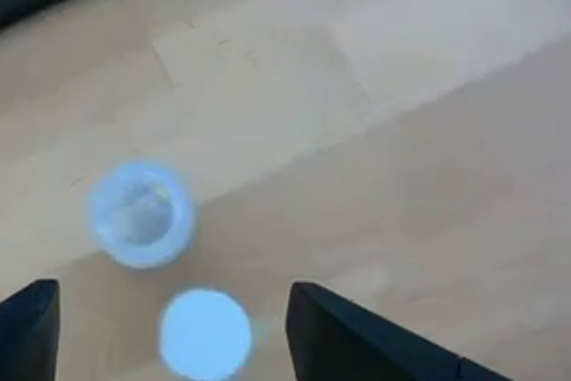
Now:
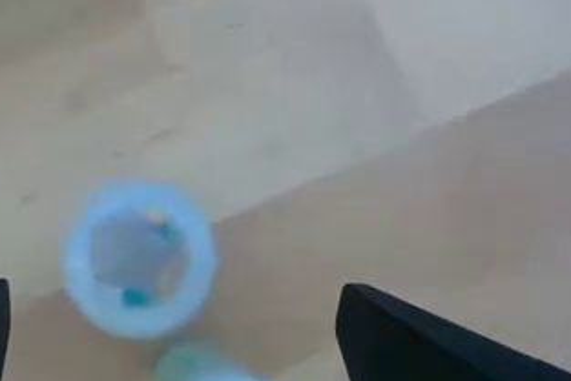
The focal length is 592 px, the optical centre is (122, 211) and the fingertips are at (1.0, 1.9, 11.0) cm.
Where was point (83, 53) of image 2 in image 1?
[105, 78]
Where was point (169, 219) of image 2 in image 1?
[159, 188]
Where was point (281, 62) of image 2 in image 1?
[258, 78]
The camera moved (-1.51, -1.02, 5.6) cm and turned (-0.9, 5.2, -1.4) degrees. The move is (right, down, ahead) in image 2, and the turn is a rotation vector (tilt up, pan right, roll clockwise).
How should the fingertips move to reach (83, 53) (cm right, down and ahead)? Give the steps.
Same point in image 1: (105, 78)
Lens distortion: small
Corrected for the turn = (105, 78) rotated by (0.9, -5.2, 1.4) degrees = (54, 66)
Parallax in x = 54 - 83 = -29 px
Pixels from centre = 54 - 122 = -68 px
Depth = (focal length * move right - pixels from centre * move ahead) / parallax = (592 * (-1.51) - (-68) * 5.6) / (-29) = (-893.92 - (-380.8)) / (-29) = -513.12 / (-29) = 17.7 cm
Right of the camera = (x - centre x) * depth / focal length = (83 - 122) * 17.7 / 592 = -1.2 cm
Down from the camera = (y - centre y) * depth / focal length = (53 - 211) * 17.7 / 592 = -4.7 cm
Offset = (right, down, depth) - fingertips = (-1.2, -4.7, 17.7) - (1.0, 1.9, 11.0) = (-2.2, -6.6, 6.7) cm
Between the fingers? no
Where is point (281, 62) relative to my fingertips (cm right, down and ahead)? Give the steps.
Same point in image 1: (258, 78)
Lens distortion: small
Corrected for the turn = (258, 78) rotated by (0.9, -5.2, 1.4) degrees = (206, 73)
Parallax in x = 206 - 281 = -75 px
Pixels from centre = 206 - 122 = 84 px
Depth = (focal length * move right - pixels from centre * move ahead) / parallax = (592 * (-1.51) - 84 * 5.6) / (-75) = (-893.92 - 470.4) / (-75) = -1364.32 / (-75) = 18.2 cm
Right of the camera = (x - centre x) * depth / focal length = (281 - 122) * 18.2 / 592 = 4.9 cm
Down from the camera = (y - centre y) * depth / focal length = (62 - 211) * 18.2 / 592 = -4.6 cm
Offset = (right, down, depth) - fingertips = (4.9, -4.6, 18.2) - (1.0, 1.9, 11.0) = (3.9, -6.5, 7.2) cm
Between the fingers? no
